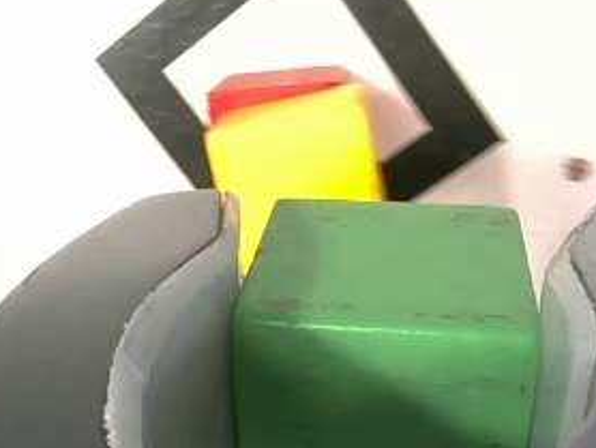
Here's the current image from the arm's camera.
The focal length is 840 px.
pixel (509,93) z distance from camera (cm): 29
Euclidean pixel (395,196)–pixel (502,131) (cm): 4
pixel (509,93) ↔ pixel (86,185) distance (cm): 15
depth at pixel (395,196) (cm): 30
